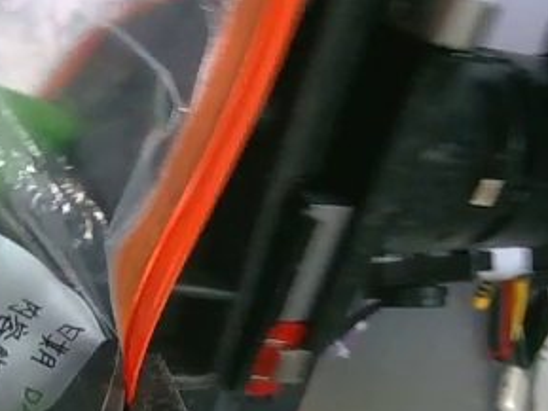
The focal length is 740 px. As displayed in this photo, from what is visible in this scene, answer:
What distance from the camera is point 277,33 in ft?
0.437

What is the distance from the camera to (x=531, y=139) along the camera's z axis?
196 mm

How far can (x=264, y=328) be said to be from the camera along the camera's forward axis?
16.1 cm

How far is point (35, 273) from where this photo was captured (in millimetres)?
153

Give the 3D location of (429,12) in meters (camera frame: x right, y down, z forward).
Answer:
(0.027, -0.033, 0.139)

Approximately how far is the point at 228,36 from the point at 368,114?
3.4 centimetres

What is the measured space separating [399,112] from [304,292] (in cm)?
4.2

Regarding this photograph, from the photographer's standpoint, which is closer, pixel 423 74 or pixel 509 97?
pixel 423 74

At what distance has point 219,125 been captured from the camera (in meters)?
0.138

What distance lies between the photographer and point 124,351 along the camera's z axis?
0.131 metres

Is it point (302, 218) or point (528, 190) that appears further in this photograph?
point (528, 190)

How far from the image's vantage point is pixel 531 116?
19.6 cm

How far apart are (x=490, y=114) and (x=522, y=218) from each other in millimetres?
36

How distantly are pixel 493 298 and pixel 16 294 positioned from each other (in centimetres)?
79.1

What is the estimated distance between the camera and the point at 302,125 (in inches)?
5.87

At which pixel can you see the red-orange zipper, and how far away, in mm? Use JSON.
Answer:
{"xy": [201, 156], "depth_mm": 140}

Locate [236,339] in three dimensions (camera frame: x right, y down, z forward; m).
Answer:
(-0.009, 0.030, 0.166)

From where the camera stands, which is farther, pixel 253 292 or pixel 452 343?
pixel 452 343
